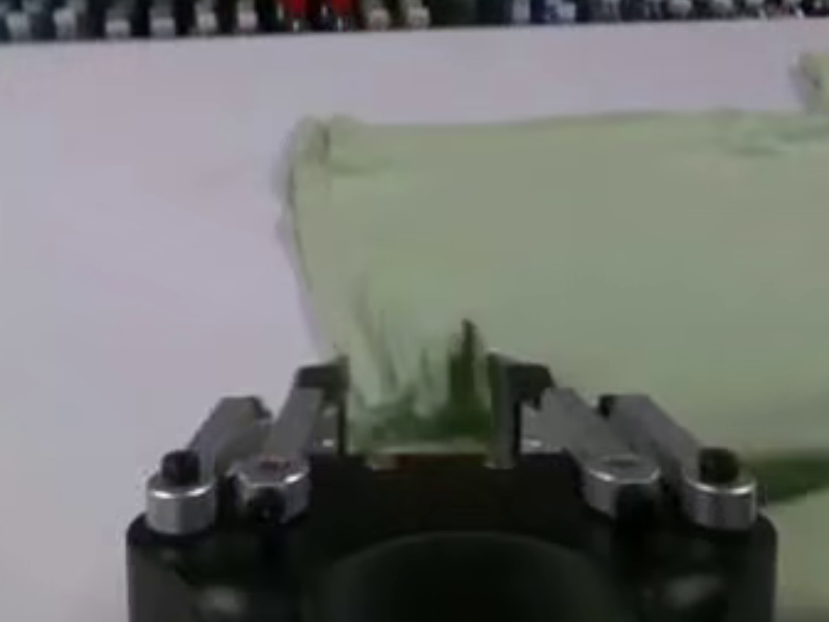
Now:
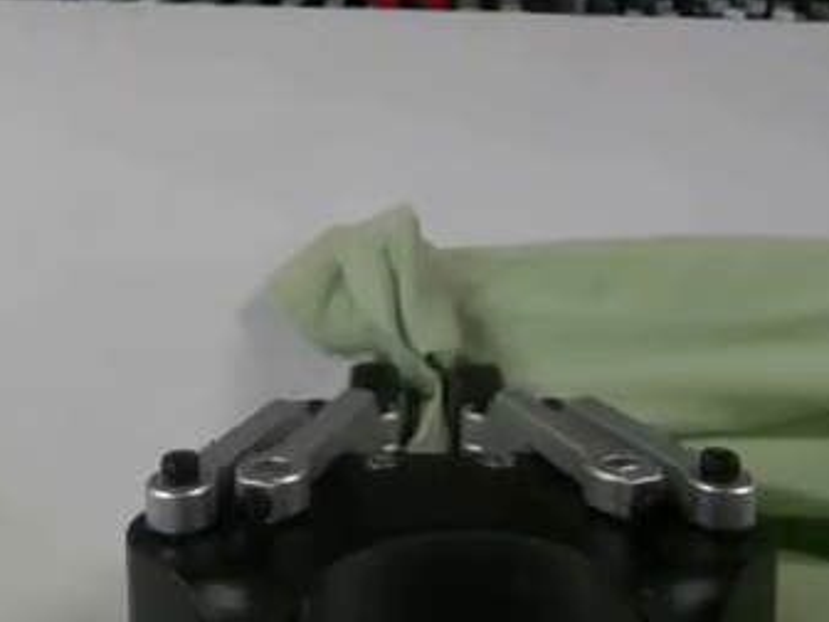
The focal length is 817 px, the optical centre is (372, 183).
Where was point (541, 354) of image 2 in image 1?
[447, 316]
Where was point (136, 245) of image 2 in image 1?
[131, 261]
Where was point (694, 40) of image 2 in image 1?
[562, 45]
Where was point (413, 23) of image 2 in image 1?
[327, 45]
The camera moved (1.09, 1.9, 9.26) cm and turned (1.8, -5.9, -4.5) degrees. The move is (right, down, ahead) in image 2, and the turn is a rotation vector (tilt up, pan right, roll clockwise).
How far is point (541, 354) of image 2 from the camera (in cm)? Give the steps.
Same point in image 1: (447, 316)
Lens distortion: small
Corrected for the turn = (447, 316) rotated by (-1.8, 5.9, 4.5) degrees = (522, 354)
Disparity in x = 522 - 541 = -19 px
Pixels from centre = 522 - 372 = 150 px
Depth = (focal length * move right - pixels from centre * move ahead) / disparity = (817 * 1.09 - 150 * 9.26) / (-19) = (890.53 - 1389) / (-19) = -498.47 / (-19) = 26.2 cm
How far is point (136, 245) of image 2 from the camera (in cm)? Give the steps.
Same point in image 1: (131, 261)
Lens distortion: small
Corrected for the turn = (131, 261) rotated by (-1.8, 5.9, 4.5) degrees = (213, 269)
Disparity in x = 213 - 136 = 77 px
Pixels from centre = 213 - 372 = -159 px
Depth = (focal length * move right - pixels from centre * move ahead) / disparity = (817 * 1.09 - (-159) * 9.26) / 77 = (890.53 - (-1472.34)) / 77 = 2362.87 / 77 = 30.7 cm
